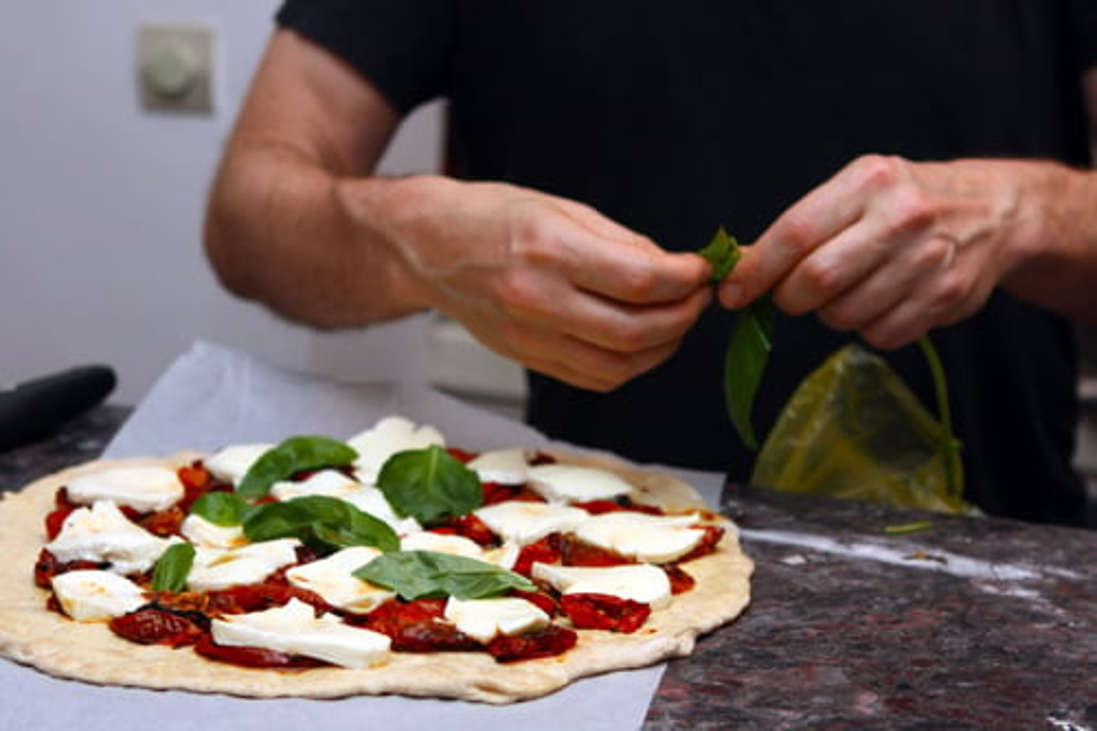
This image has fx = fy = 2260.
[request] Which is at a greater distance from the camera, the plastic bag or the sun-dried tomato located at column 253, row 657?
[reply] I think the plastic bag.
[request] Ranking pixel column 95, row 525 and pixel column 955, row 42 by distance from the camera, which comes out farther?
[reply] That would be pixel column 955, row 42.
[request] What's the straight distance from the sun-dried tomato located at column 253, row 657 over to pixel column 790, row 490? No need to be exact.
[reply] 0.4 meters
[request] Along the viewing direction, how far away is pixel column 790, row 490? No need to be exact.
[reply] Close to 1.2 meters.
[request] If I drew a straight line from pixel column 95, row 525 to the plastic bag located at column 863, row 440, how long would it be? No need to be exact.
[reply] Close to 0.4 meters.
